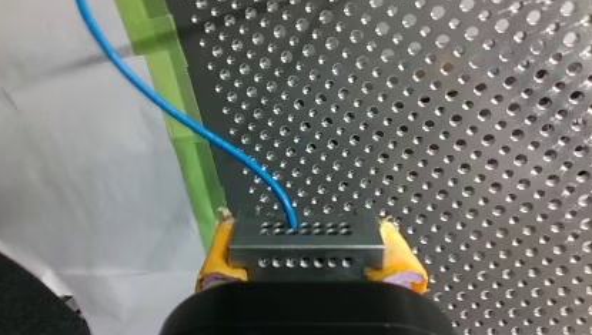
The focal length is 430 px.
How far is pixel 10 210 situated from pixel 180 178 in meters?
0.284

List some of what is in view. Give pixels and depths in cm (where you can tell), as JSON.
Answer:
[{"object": "blue cable", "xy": [181, 120]}, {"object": "metal connector", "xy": [307, 244], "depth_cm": 11.0}]

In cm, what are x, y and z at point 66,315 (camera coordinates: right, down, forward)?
(-32.3, 20.9, 60.3)

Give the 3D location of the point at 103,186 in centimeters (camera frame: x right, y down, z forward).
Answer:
(-21.7, 2.1, 48.7)

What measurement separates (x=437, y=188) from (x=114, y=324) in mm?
467

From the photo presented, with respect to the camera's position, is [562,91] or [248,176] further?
[248,176]

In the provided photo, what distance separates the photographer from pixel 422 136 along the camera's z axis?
0.345m

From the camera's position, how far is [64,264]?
581 mm

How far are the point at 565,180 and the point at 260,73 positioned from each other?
25.4 centimetres

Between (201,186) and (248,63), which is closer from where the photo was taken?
(248,63)

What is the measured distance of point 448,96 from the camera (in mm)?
332

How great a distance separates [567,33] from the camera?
0.953 feet

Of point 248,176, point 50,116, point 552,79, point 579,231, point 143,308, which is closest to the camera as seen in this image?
point 552,79

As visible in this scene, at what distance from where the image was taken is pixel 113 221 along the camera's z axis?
0.505 meters

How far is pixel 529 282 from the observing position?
35.9cm

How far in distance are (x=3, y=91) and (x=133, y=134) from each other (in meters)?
0.171

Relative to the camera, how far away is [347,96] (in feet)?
1.167

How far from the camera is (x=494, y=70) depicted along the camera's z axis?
0.315 meters
